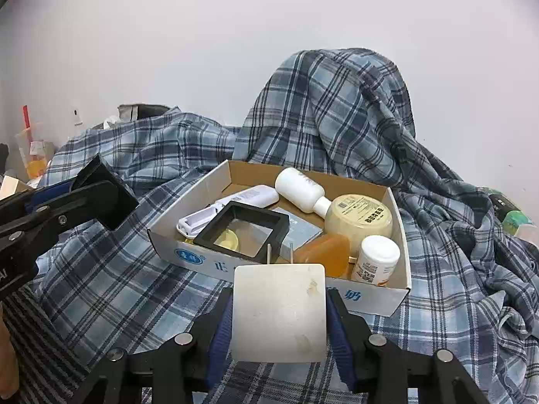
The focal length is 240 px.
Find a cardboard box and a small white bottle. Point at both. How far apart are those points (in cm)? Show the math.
Cardboard box: pixel (232, 176), depth ~ 35.5 cm
Small white bottle: pixel (296, 187), depth ~ 29.3 cm
Gap across the image ~ 9.8 cm
Depth gap = 35.5 - 29.3 = 6.2 cm
Distance = sqrt(gap across the image**2 + depth gap**2) = sqrt(9.8**2 + 6.2**2) = 11.6 cm
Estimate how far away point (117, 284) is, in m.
0.20
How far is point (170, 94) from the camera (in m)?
0.49
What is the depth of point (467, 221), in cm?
25.3
